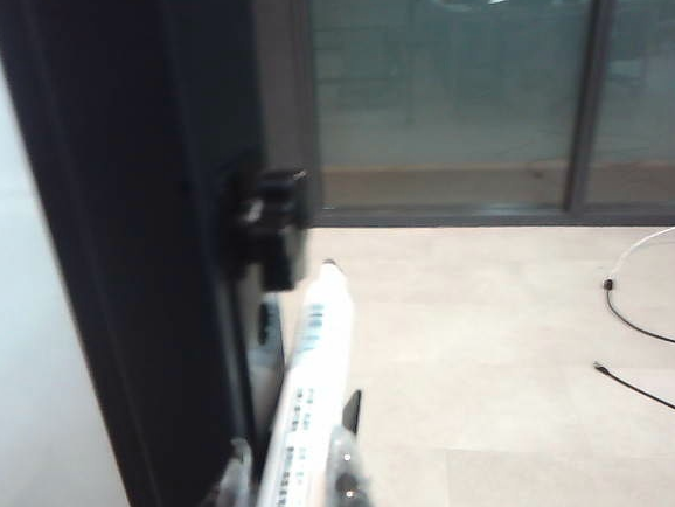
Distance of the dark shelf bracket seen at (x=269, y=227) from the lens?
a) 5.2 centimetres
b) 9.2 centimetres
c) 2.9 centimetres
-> b) 9.2 centimetres
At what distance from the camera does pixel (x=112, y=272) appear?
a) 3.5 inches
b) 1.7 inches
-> a) 3.5 inches
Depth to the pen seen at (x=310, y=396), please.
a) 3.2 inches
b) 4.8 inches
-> b) 4.8 inches
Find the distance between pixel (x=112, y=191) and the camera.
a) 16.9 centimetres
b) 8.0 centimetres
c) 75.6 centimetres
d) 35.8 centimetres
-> b) 8.0 centimetres
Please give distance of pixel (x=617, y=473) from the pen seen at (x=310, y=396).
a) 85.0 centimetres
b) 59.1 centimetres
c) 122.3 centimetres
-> c) 122.3 centimetres
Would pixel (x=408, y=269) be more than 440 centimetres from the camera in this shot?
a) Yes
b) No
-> b) No
